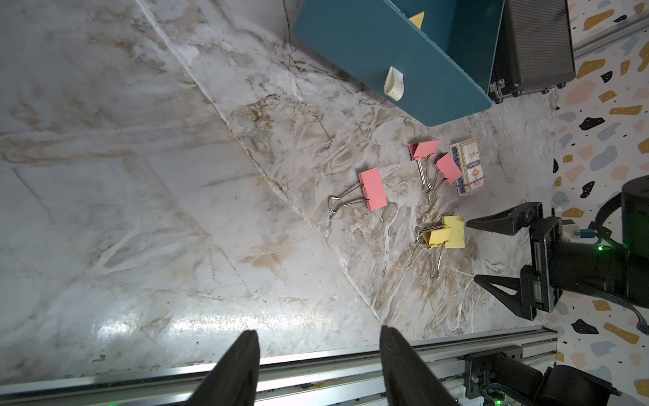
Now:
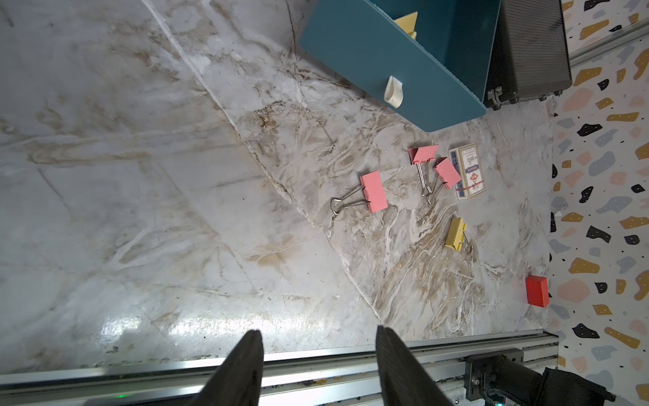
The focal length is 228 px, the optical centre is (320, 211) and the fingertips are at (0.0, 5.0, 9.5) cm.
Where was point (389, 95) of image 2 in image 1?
[389, 87]
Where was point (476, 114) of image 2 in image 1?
[480, 106]
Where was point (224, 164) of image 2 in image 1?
[216, 162]
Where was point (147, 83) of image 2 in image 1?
[131, 75]
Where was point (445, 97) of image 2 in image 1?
[448, 90]
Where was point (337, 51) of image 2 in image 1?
[333, 40]
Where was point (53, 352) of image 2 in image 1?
[35, 362]
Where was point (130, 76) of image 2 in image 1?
[112, 68]
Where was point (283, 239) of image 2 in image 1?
[278, 239]
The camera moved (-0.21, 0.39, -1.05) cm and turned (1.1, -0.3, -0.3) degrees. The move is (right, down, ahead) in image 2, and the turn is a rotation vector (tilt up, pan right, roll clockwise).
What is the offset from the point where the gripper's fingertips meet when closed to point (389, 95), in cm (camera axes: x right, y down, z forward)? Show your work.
In image 1: (389, 87)
Lens distortion: small
With the camera's turn undone = (389, 87) rotated by (-1.1, 0.3, 0.3) degrees = (390, 93)
Parallax in y = 93 - 95 = -2 px, too small to triangulate
Estimated depth: about 20.7 cm
Right of the camera: about 6.3 cm
Down from the camera: about -9.9 cm
From the fingertips = (right, down, depth) - fingertips = (6.3, -9.9, 20.7) - (0.0, 5.0, 9.5) = (6.3, -14.9, 11.2) cm
Would the fingertips close on that exact spot? no
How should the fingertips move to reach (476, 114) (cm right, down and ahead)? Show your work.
In image 1: (480, 106)
Lens distortion: small
With the camera's turn undone = (480, 106) rotated by (-1.1, 0.3, 0.3) degrees = (481, 112)
Parallax in x = 481 - 476 = 5 px, too small to triangulate
Estimated depth: about 22.7 cm
Right of the camera: about 15.5 cm
Down from the camera: about -9.1 cm
From the fingertips = (right, down, depth) - fingertips = (15.5, -9.1, 22.7) - (0.0, 5.0, 9.5) = (15.5, -14.1, 13.2) cm
Would the fingertips close on that exact spot? no
